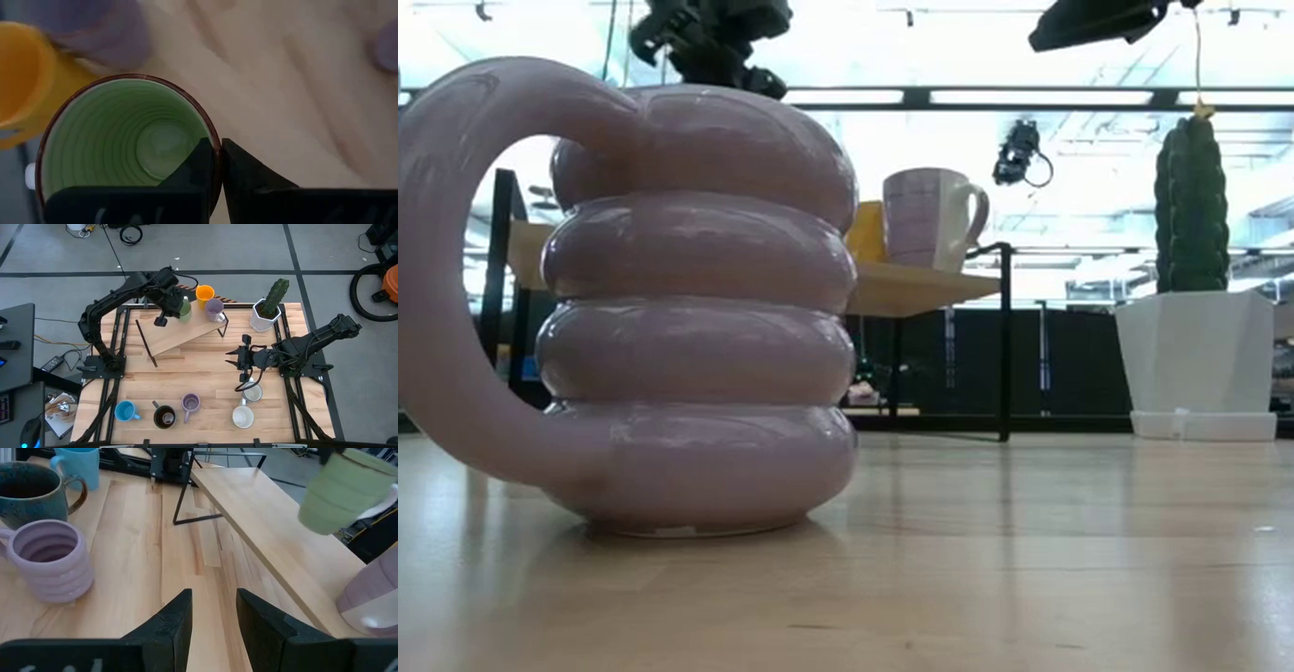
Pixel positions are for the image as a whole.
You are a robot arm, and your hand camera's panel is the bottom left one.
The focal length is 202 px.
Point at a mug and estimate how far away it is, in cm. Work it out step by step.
Position in the image: (339, 494)
Opposite edges: (315, 476), (371, 508)
Size in the image = sqrt((371 - 315)**2 + (508 - 476)**2) = 64 px
Actual size ~ 8.3 cm
Distance from the camera = focal length * actual size / size in the image = 202 * 8.3 / 64 = 26.2 cm
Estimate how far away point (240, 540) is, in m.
0.536
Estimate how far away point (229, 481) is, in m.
0.407
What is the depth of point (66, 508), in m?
0.351
